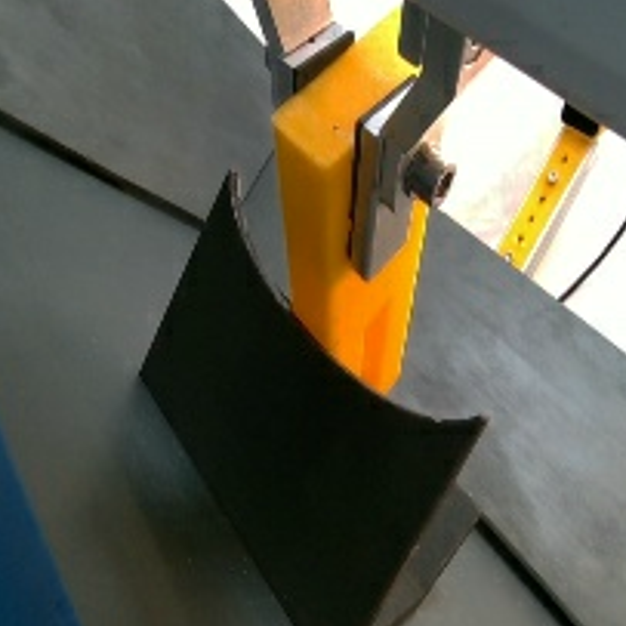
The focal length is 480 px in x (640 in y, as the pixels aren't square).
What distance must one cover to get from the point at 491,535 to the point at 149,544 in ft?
0.902

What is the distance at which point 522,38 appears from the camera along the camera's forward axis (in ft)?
0.202

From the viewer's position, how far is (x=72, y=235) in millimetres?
265

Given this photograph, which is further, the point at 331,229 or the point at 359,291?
the point at 359,291

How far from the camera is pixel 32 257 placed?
0.218 m

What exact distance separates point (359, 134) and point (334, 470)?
0.079 m

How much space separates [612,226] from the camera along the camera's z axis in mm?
535

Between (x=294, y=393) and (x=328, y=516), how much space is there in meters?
0.032

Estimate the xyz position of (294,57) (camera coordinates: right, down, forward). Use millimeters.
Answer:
(-5, -47, 119)

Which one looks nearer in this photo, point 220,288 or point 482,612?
point 220,288

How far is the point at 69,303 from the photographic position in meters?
0.209

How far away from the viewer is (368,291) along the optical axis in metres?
0.155

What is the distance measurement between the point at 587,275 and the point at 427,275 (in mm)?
204

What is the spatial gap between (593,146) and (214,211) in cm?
48.1

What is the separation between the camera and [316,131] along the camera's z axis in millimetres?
111

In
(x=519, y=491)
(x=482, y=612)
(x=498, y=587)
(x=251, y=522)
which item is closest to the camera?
(x=251, y=522)

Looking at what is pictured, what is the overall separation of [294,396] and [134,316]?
117mm

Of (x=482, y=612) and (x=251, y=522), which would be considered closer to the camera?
(x=251, y=522)

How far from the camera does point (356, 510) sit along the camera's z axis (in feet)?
0.480

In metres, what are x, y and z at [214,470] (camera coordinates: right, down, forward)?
(-0.036, 0.043, 0.177)

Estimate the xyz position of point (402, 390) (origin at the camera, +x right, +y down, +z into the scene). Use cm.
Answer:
(7.3, 4.7, 39.4)

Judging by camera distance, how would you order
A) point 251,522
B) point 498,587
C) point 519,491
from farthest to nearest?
point 519,491 → point 498,587 → point 251,522

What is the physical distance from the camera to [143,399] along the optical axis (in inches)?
7.53
